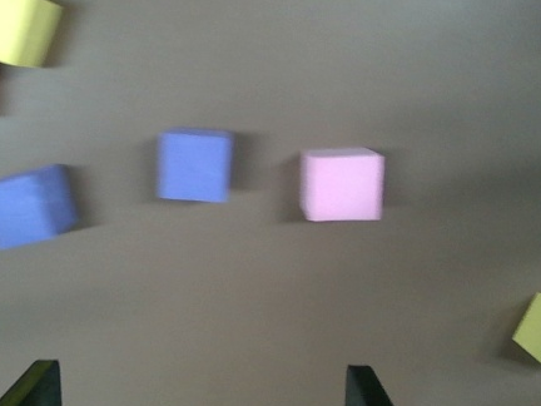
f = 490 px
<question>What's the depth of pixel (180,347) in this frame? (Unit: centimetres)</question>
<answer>It's about 53.3 centimetres away.</answer>
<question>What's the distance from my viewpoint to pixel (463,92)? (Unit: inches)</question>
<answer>Approximately 19.2 inches.</answer>
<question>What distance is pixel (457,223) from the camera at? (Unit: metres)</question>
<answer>Its depth is about 0.519 metres.</answer>
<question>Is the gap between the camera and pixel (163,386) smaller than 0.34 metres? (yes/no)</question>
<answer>no</answer>
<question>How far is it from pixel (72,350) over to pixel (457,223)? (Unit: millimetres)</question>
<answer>Close to 440 millimetres.</answer>
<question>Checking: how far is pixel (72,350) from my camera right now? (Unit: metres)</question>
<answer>Roughly 0.526 metres.</answer>
